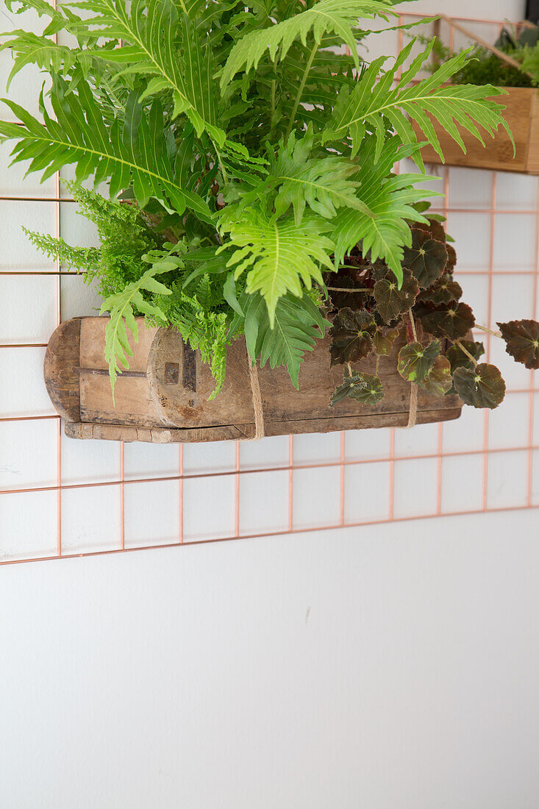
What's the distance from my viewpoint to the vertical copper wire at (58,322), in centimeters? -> 89.2 centimeters
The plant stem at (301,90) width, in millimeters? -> 3 millimeters
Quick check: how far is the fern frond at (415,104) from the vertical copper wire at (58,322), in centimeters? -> 34.2 centimeters
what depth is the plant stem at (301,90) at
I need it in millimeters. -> 735 millimeters
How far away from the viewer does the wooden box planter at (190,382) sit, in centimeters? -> 74.8 centimeters
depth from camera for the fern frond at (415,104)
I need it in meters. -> 0.716 meters
